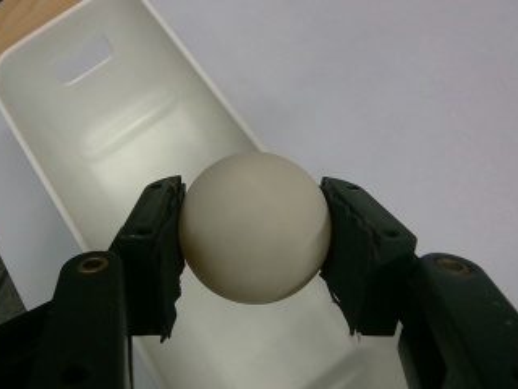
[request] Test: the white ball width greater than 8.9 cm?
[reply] No
